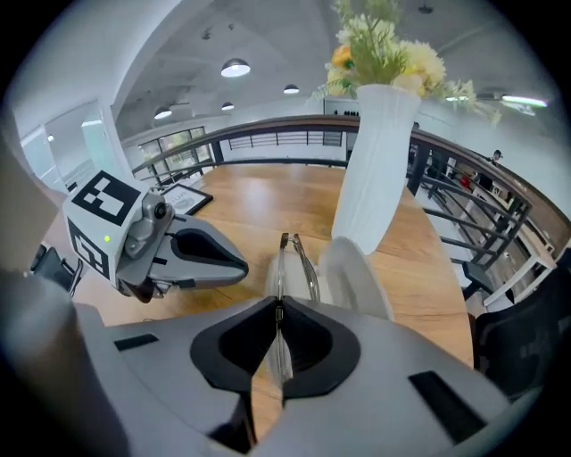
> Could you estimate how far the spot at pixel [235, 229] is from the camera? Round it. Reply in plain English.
From where the picture was taken, the spot at pixel [235, 229] is about 30 cm away.
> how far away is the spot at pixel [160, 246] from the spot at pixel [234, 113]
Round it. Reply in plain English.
A string stretched from the spot at pixel [234, 113] to the spot at pixel [160, 246] would measure 778 cm.
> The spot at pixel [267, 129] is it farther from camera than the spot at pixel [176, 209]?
Yes.
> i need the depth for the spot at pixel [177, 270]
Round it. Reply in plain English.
The image puts the spot at pixel [177, 270] at a depth of 11 cm.
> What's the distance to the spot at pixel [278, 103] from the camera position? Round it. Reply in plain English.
The spot at pixel [278, 103] appears at a camera distance of 449 cm.
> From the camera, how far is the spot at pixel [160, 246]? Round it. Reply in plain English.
The spot at pixel [160, 246] has a depth from the camera of 11 cm.
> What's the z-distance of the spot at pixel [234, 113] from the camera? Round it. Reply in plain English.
The image puts the spot at pixel [234, 113] at a depth of 510 cm.
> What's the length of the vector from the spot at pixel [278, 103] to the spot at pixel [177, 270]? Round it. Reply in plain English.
The 3D distance between the spot at pixel [278, 103] and the spot at pixel [177, 270] comes to 688 cm.
